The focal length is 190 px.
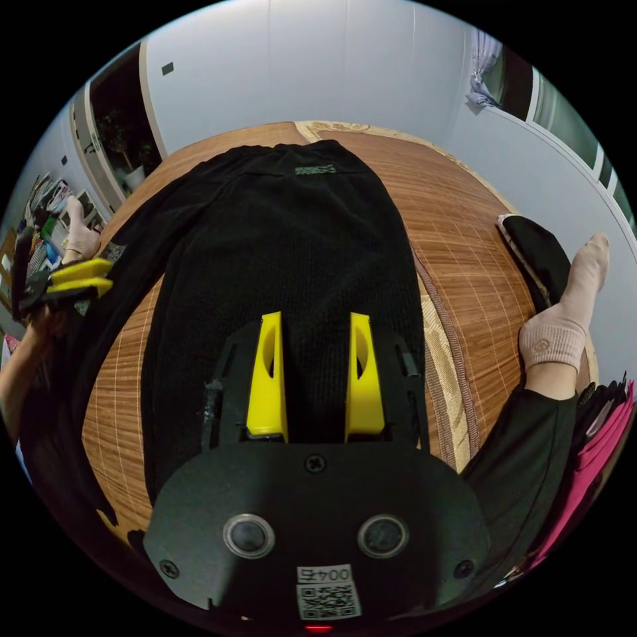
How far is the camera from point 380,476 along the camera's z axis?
0.042 metres
